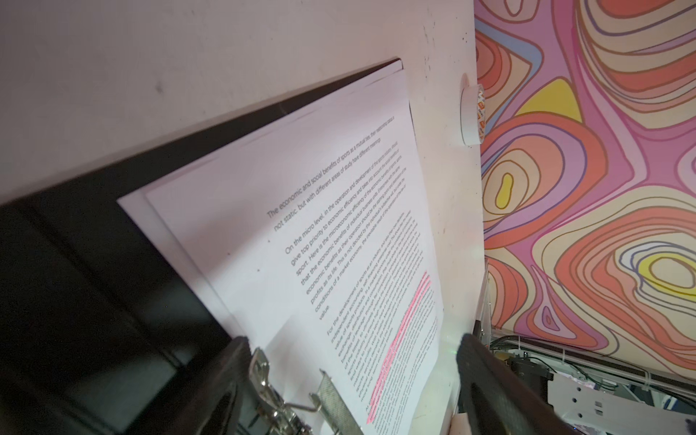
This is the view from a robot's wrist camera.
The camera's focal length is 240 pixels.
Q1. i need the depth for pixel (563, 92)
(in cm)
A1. 48.7

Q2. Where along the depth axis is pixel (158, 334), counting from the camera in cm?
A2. 7.9

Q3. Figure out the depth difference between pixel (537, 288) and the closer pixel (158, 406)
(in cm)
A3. 61.7

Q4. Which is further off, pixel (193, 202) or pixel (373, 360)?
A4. pixel (373, 360)

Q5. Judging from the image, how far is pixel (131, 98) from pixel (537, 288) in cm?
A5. 90.0

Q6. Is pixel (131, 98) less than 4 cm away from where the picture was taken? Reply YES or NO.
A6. NO

